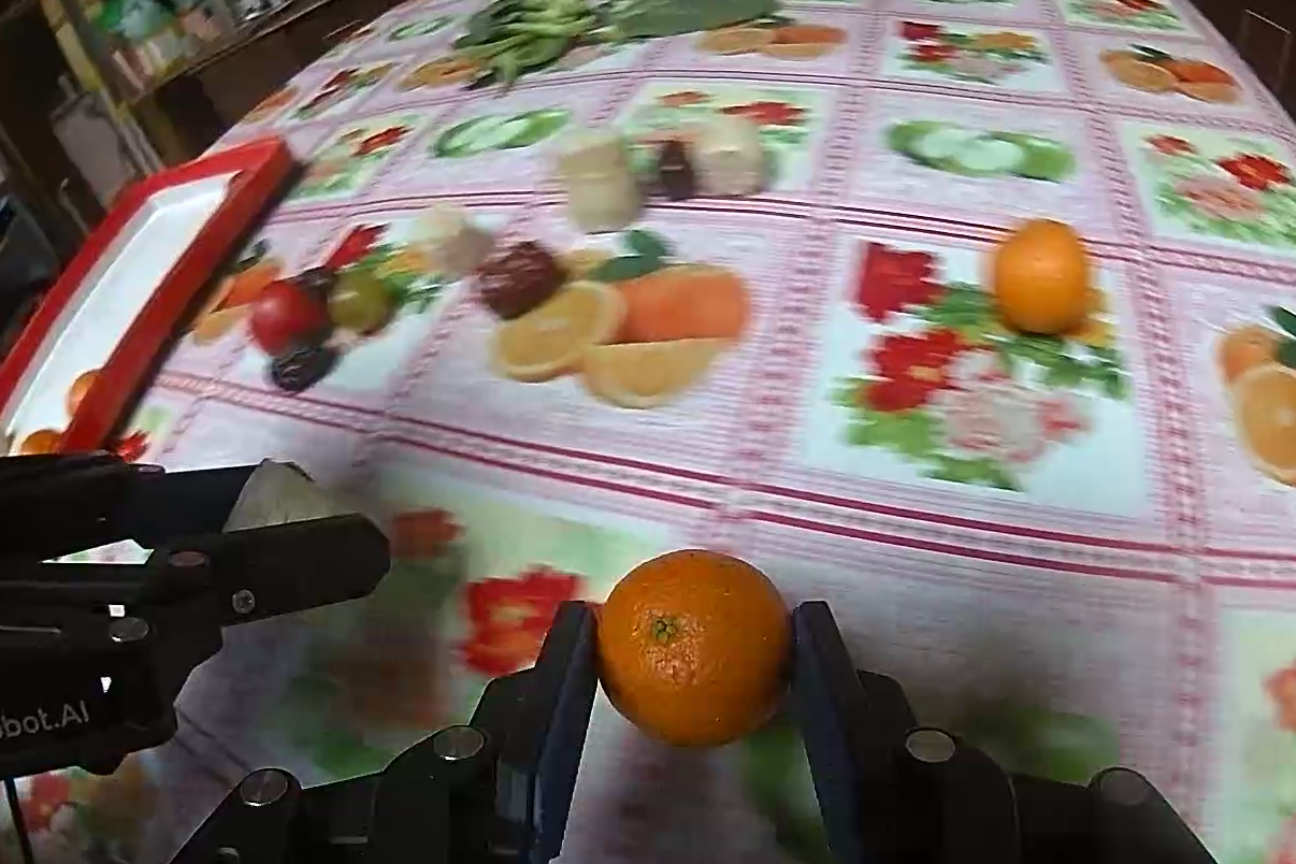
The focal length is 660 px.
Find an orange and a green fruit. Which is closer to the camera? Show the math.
Orange: at (692, 636), depth ≈ 10.3 cm
Green fruit: at (358, 302), depth ≈ 22.5 cm
Comparison: 10.3 < 22.5
Closer: orange
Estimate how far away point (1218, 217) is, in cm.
18.8
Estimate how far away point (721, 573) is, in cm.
11.1
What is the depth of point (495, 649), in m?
0.155
